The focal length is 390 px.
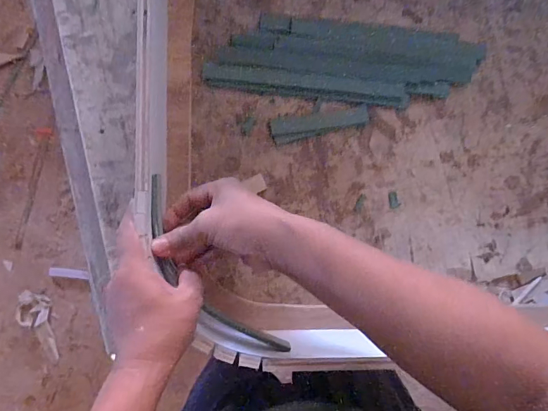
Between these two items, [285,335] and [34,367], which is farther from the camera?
[34,367]

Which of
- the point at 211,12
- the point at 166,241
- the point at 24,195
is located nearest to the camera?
the point at 166,241

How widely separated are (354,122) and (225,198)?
207 millimetres

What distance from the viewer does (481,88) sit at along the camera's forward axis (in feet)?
1.635

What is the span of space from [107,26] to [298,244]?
0.354 meters

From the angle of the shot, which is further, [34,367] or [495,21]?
[34,367]

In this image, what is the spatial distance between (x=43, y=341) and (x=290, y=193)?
3.791 feet

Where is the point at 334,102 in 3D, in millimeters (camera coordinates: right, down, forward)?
(75, -128, 491)

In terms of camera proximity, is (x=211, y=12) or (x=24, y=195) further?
(x=24, y=195)

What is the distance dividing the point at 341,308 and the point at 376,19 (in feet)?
1.182

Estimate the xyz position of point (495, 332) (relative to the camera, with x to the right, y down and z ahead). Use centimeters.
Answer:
(15.1, 8.7, 26.8)

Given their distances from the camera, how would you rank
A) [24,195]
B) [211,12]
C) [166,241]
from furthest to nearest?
1. [24,195]
2. [211,12]
3. [166,241]

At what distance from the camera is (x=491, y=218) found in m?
0.501

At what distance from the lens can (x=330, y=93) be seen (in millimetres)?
490

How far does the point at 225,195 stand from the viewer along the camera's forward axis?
0.385 meters

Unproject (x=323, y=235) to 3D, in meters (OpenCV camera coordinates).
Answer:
(0.042, 0.026, 0.340)

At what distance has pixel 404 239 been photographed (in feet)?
1.631

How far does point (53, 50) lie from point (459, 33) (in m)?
0.502

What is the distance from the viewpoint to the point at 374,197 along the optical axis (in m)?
0.494

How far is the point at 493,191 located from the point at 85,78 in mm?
523

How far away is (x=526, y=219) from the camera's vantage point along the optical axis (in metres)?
0.502

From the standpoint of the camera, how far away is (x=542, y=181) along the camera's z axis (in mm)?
501

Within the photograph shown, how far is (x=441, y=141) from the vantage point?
1.630 ft
